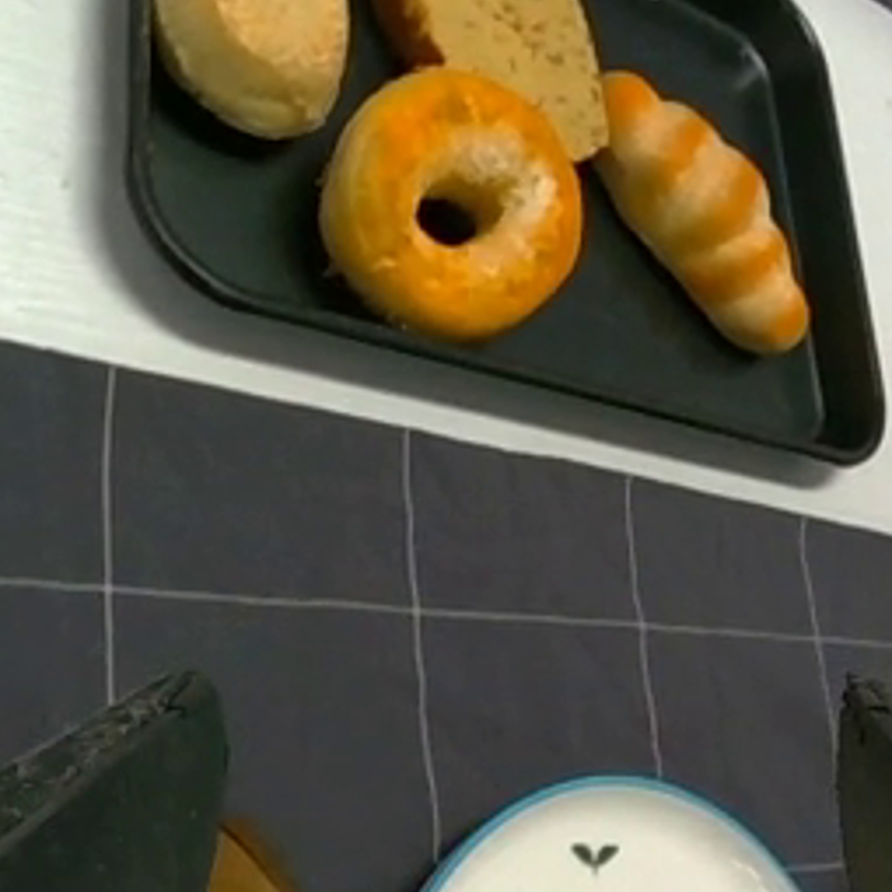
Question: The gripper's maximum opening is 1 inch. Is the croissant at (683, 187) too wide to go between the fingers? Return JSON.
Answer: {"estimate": true}

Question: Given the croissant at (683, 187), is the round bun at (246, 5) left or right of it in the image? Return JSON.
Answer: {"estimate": "left"}

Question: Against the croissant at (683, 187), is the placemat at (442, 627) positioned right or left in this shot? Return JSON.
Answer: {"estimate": "left"}

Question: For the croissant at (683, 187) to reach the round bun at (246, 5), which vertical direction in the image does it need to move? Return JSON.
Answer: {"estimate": "up"}

